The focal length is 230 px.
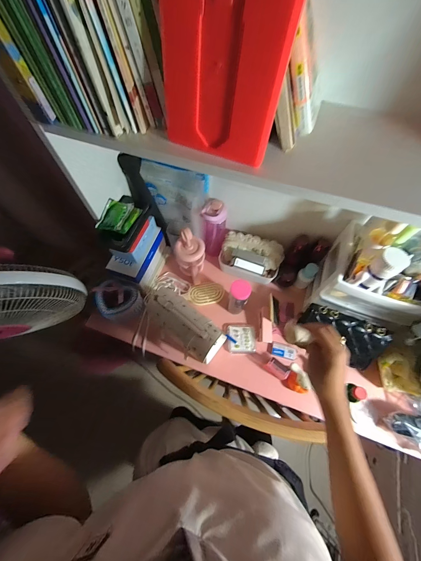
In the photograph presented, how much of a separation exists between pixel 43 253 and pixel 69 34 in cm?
148.1

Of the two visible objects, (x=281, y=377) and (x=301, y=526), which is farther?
(x=281, y=377)

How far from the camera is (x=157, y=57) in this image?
0.290 m

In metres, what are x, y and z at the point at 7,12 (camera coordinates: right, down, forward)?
(-0.232, -0.307, 0.258)

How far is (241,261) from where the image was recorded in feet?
2.359

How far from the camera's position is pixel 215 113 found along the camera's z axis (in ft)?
0.969

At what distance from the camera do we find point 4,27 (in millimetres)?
271

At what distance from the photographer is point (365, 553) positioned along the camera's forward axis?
28.1 cm

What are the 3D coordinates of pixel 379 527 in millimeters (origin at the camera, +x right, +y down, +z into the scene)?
(211, 308, 294)

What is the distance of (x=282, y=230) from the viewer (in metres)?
0.715

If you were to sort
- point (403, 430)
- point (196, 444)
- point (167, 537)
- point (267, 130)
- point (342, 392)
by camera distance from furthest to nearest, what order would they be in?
point (403, 430) > point (196, 444) > point (342, 392) > point (267, 130) > point (167, 537)

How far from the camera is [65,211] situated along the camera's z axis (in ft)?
4.615

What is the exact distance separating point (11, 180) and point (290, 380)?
60.06 inches

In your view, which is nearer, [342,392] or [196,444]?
[342,392]

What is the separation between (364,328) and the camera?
60.0cm

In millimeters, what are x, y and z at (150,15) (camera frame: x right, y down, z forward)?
(-68, -303, 259)

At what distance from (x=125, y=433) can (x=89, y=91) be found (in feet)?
4.897

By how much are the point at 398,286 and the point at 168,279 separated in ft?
2.072

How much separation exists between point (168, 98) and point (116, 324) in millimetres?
622

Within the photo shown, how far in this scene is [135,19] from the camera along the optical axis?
26.0 centimetres

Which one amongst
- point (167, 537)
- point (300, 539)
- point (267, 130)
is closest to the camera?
point (167, 537)

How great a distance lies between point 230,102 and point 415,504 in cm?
136.3
